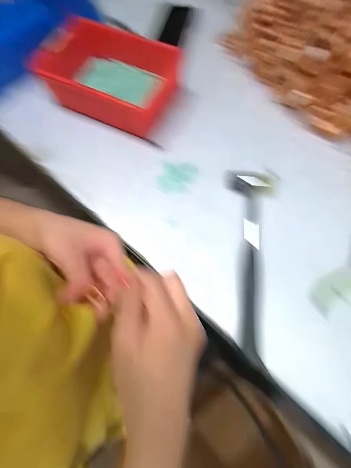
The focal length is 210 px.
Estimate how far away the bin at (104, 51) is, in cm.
34.0
